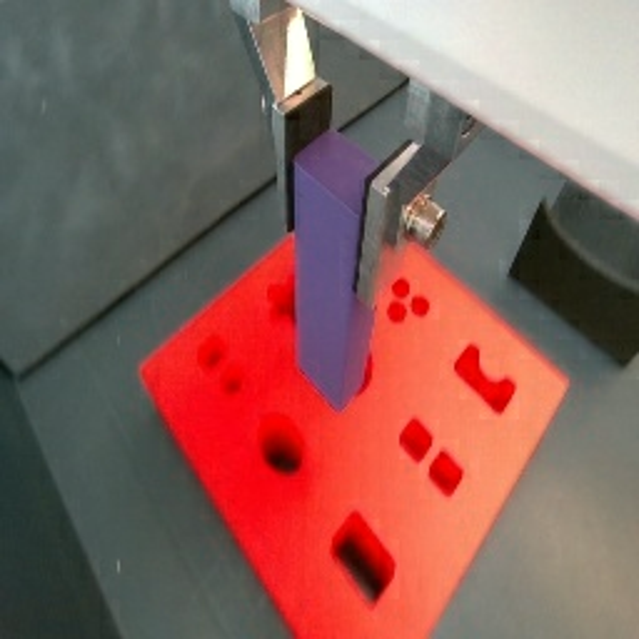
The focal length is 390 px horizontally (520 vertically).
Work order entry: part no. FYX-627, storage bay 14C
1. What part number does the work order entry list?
The part number listed is FYX-627.
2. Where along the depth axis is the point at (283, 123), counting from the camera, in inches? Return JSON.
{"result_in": 5}
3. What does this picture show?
A metal gripper holds a tall purple block over a red board with holes of various shapes, all on a grey surface.
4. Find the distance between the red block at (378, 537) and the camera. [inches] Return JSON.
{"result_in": 9}
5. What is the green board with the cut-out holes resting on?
The board is red, and it rests on a grey surface.
